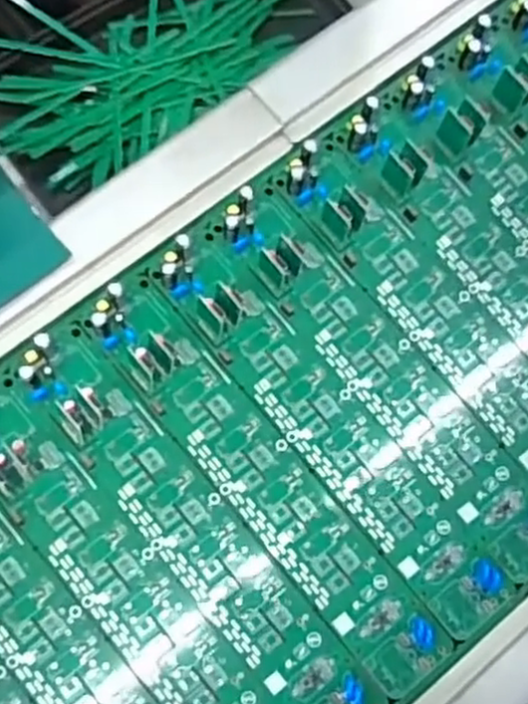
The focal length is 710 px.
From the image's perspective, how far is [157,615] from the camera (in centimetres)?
36.2

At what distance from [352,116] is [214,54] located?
0.546 ft

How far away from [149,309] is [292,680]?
0.224 meters

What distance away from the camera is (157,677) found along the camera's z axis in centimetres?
35.1

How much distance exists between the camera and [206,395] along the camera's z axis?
409 mm

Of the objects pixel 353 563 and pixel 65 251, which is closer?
pixel 353 563

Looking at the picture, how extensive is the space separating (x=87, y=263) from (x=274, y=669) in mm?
248

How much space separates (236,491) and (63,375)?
0.117m

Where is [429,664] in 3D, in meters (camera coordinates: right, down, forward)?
(0.091, 0.171, 0.362)

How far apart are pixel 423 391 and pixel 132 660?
0.733 feet

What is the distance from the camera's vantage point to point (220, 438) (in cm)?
40.1

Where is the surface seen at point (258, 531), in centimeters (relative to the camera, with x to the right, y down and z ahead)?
(-0.3, 10.1, 38.2)

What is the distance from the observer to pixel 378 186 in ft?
1.523

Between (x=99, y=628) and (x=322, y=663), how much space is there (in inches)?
4.76

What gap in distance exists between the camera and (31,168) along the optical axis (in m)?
0.546

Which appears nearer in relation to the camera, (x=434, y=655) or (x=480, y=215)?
(x=434, y=655)

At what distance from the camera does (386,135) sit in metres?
0.471

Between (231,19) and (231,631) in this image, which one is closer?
(231,631)

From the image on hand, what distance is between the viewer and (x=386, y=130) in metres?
0.474

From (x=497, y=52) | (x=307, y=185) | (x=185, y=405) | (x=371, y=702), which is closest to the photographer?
(x=371, y=702)

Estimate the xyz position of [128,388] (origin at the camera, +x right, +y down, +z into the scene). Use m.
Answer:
(-0.076, 0.024, 0.407)

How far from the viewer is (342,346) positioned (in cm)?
42.7

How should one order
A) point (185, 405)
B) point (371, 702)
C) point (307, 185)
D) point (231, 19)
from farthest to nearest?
1. point (231, 19)
2. point (307, 185)
3. point (185, 405)
4. point (371, 702)
